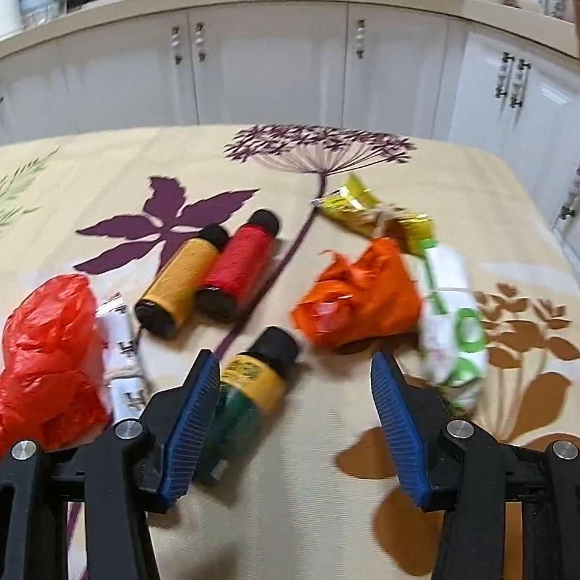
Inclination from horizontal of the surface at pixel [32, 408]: 56 degrees
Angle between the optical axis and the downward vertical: 43 degrees
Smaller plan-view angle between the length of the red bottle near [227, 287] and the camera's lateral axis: 67 degrees
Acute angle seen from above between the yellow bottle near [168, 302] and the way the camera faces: 25 degrees
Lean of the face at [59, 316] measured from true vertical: 68 degrees
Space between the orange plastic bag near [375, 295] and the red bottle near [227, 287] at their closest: 27 mm
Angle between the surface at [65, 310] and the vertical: 66 degrees
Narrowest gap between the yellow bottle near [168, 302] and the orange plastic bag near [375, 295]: 48 mm
